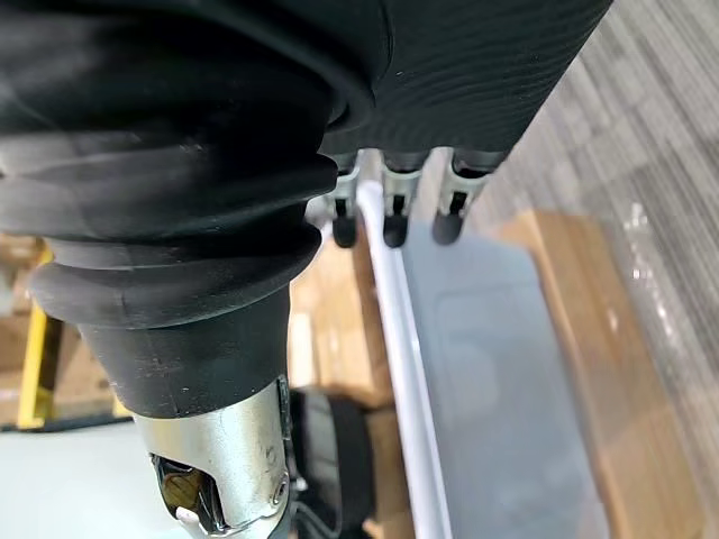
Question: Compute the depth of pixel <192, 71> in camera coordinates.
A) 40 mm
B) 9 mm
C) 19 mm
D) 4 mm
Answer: A)

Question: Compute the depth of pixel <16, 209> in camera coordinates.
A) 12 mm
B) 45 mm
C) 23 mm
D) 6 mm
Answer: B)

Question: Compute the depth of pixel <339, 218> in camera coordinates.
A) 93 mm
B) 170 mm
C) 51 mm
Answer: B)

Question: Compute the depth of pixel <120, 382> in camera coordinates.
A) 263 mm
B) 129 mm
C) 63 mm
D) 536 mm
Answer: C)

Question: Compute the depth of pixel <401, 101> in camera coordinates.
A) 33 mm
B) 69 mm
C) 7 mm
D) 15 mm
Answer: B)

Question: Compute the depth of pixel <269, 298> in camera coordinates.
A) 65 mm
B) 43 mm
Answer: A)

